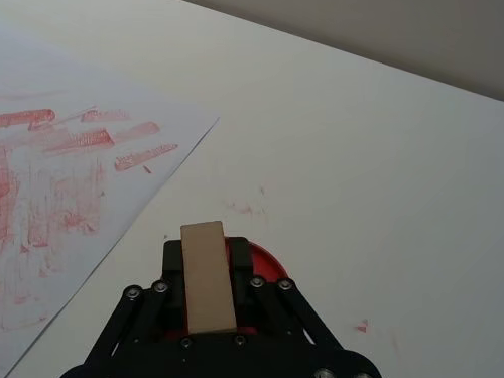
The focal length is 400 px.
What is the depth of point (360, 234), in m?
0.231
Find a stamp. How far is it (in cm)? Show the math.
Pixel: (209, 286)
Edge pixels: (184, 280), (229, 275)
Size in pixels = √((229 - 184)² + (280 - 275)²) = 45 px
Real size ≈ 1.7 cm
Depth = focal length × real size / size in pixels = 400 × 1.7 / 45 = 15.1 cm
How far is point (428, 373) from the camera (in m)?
0.178
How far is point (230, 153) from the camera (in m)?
0.267
